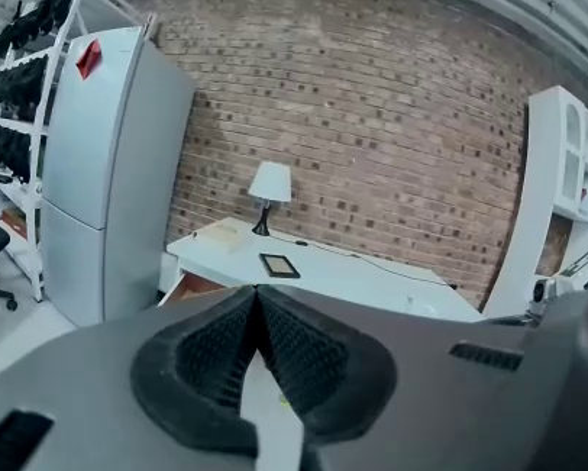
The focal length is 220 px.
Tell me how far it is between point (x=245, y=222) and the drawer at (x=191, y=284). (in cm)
Approx. 51.3 cm
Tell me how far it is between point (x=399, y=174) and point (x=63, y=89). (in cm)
Approx. 178.3 cm
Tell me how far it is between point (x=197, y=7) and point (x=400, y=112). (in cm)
Approx. 149.7 cm
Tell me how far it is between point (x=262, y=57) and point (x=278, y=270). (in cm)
Approx. 116.1 cm
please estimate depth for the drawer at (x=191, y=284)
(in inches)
Approx. 32.4 in
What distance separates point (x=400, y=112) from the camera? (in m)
Approx. 1.046 m
